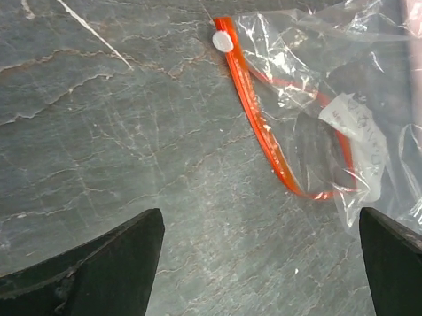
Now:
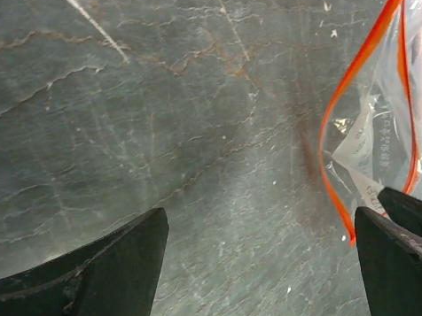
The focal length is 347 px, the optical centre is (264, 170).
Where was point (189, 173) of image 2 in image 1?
[191, 161]
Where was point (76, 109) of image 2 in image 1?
[92, 109]
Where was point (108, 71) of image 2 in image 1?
[116, 77]
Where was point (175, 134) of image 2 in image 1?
[177, 128]
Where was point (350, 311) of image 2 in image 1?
[364, 296]
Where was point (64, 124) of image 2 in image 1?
[83, 121]
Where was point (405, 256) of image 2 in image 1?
on the gripper
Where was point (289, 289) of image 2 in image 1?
[296, 271]
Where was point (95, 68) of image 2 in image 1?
[106, 76]
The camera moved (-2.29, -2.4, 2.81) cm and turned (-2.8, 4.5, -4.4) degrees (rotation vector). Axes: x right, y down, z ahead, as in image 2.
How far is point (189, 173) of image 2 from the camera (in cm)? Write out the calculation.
Match in image 1: (191, 161)
Lens distortion: small
With the camera's turn undone = (191, 161) rotated by (2.8, -4.5, 4.4) degrees = (163, 137)
Parallax in y = 137 - 173 = -36 px
Pixels from centre = 137 - 170 = -33 px
Depth = (focal length * move down - pixels from centre * move ahead) / parallax = (347 * (-2.4) - (-33) * 2.81) / (-36) = (-832.8 - (-92.73)) / (-36) = -740.07 / (-36) = 20.6 cm
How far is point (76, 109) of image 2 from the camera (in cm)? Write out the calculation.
Match in image 1: (92, 109)
Lens distortion: small
With the camera's turn undone = (92, 109) rotated by (2.8, -4.5, 4.4) degrees = (61, 73)
Parallax in y = 73 - 109 = -36 px
Pixels from centre = 73 - 170 = -97 px
Depth = (focal length * move down - pixels from centre * move ahead) / parallax = (347 * (-2.4) - (-97) * 2.81) / (-36) = (-832.8 - (-272.57)) / (-36) = -560.23 / (-36) = 15.6 cm
